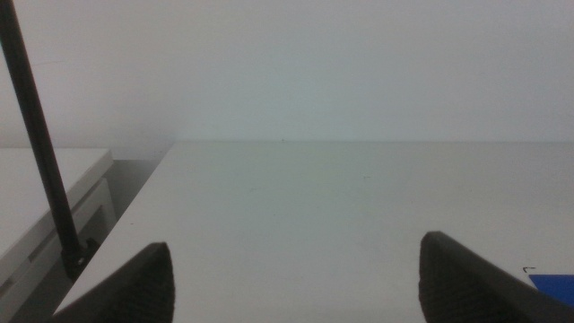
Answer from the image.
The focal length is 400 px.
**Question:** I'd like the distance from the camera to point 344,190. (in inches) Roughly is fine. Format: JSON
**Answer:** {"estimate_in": 20}

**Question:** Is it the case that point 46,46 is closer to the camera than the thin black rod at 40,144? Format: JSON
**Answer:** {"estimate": false}

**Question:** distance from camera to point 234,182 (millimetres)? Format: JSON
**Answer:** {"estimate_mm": 537}

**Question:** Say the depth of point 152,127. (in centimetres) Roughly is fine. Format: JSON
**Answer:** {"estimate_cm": 65}

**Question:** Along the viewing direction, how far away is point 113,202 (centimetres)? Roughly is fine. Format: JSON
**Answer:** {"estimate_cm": 71}

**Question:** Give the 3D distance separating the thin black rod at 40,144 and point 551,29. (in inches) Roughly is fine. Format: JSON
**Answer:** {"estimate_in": 26}

